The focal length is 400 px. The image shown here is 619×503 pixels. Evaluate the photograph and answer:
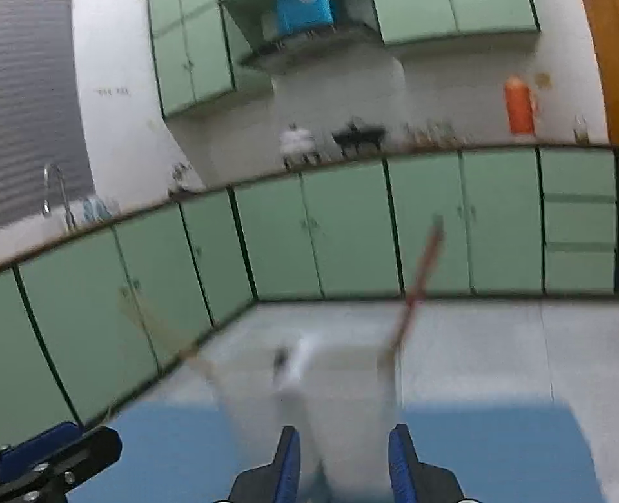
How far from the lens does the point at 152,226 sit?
178.5 centimetres

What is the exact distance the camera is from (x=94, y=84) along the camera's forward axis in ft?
6.738

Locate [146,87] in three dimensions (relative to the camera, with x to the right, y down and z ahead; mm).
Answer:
(-1131, -1186, 2434)

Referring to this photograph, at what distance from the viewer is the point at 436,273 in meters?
1.938

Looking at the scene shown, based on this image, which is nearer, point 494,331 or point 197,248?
point 494,331

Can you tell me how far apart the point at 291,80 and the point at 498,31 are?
1.427 meters

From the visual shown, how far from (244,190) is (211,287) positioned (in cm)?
60.1

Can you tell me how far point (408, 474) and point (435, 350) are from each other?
1.526 m

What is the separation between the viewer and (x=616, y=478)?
0.638 m

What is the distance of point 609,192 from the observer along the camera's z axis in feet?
4.692

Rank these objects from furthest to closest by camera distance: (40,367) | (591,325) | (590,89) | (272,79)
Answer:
1. (272,79)
2. (590,89)
3. (591,325)
4. (40,367)

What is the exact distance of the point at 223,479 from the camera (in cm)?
33.7

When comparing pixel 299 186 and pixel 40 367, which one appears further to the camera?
pixel 299 186

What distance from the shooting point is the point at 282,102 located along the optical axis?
2635 mm

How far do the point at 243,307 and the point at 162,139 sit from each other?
51.84 inches

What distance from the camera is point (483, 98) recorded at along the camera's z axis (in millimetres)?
2070

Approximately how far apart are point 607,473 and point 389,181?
5.147ft

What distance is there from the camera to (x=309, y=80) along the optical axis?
8.248ft

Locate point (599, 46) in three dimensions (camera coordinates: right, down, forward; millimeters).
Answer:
(1615, -1343, 1641)

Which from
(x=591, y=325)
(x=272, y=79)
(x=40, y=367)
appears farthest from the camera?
(x=272, y=79)

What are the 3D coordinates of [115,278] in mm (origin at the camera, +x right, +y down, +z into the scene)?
(-835, 80, 1565)

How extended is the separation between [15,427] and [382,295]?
186.4cm

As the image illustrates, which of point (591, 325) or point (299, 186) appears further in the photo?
point (299, 186)
